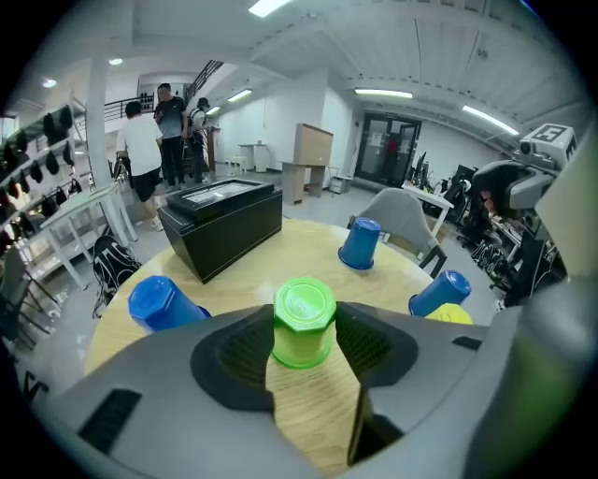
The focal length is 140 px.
<question>Quick one: depth of pixel (318, 349)? Measure in m.</question>
<answer>0.10 m</answer>
<question>depth of pixel (383, 152)
Measure in m.</question>
<answer>3.83 m</answer>
<question>Of pixel (291, 209) and pixel (201, 273), which sits deeper in the scene?</question>
<answer>pixel (291, 209)</answer>
<question>Guess how far pixel (290, 108) is from the lens. Measure in m.</question>
<answer>2.62 m</answer>
<question>From the camera, how far is pixel (277, 184)? Measure in m.</question>
<answer>3.41 m</answer>
<question>Determine the distance from pixel (318, 349) to pixel (332, 161). Measure in m.</question>
<answer>4.01 m</answer>
